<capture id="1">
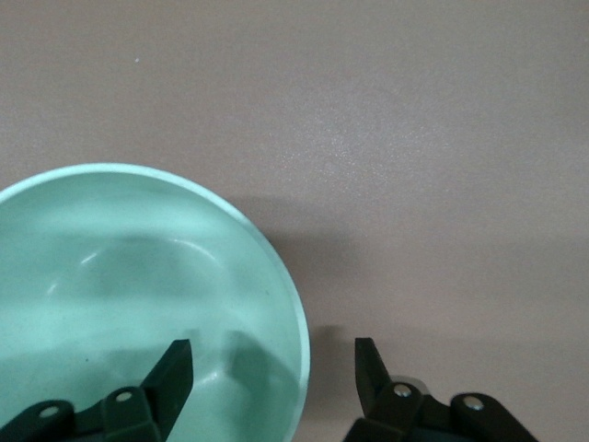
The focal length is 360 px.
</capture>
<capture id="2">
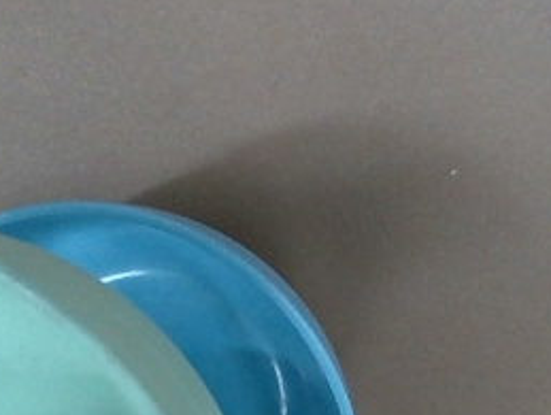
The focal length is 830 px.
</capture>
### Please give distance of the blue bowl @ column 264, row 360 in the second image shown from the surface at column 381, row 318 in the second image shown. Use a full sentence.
The direct distance between the blue bowl @ column 264, row 360 in the second image shown and the surface at column 381, row 318 in the second image shown works out to 4.0 centimetres.

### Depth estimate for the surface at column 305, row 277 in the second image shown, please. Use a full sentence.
The estimated depth of the surface at column 305, row 277 in the second image shown from the camera is 24.5 centimetres.

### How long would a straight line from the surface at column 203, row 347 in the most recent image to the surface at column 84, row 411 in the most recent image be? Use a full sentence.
A string stretched from the surface at column 203, row 347 in the most recent image to the surface at column 84, row 411 in the most recent image would measure 5.7 centimetres.

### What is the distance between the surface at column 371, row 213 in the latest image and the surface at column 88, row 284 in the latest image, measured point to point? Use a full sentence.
As the crow flies, the surface at column 371, row 213 in the latest image to the surface at column 88, row 284 in the latest image is 11.0 centimetres.

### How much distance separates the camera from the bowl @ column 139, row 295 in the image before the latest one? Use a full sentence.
The bowl @ column 139, row 295 in the image before the latest one lies at roughly 15.7 centimetres from the camera.

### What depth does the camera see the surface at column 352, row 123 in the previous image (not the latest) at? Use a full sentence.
From the lens, the surface at column 352, row 123 in the previous image (not the latest) is about 16.2 centimetres away.

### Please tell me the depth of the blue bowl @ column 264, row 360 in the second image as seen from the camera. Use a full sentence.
The distance from the camera to the blue bowl @ column 264, row 360 in the second image is 22.3 centimetres.

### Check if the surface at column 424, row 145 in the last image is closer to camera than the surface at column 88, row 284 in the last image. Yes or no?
no

